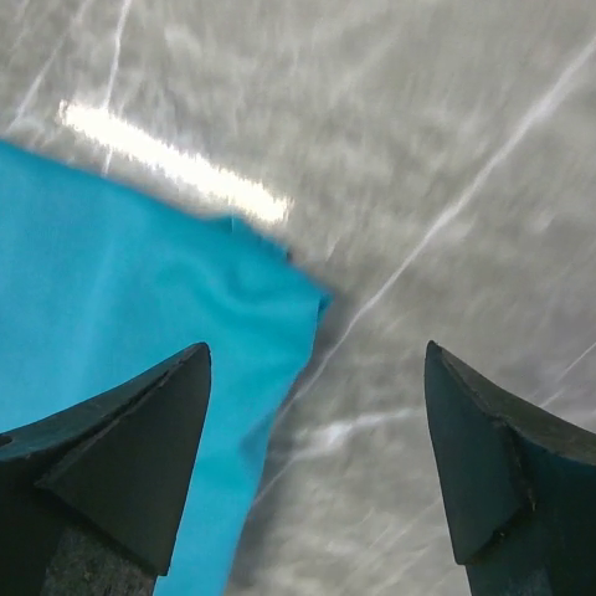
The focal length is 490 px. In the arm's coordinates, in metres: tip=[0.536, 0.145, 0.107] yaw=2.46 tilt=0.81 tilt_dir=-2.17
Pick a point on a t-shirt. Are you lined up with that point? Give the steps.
T-shirt: pixel (75, 261)
Where the gripper would land if lowered straight down: (340, 319)
Error right in the picture ≈ -0.130 m
Error up in the picture ≈ 0.030 m
Picture right, in the arm's axes = (cos(yaw), sin(yaw)) = (cos(2.46), sin(2.46)) = (-0.777, 0.630)
Picture up, in the arm's axes = (-sin(yaw), cos(yaw)) = (-0.630, -0.777)
Move = error right × picture right + error up × picture up = -0.130 × (-0.777, 0.630) + 0.030 × (-0.630, -0.777) = (0.082, -0.105) m
New position = tip + move = (0.536, 0.145) + (0.082, -0.105) = (0.618, 0.040) m
Length of the move = √(0.082² + (-0.105)²) = 0.133 m
Lined up (within 0.02 m)? 0.133 ≥ 0.02, so no
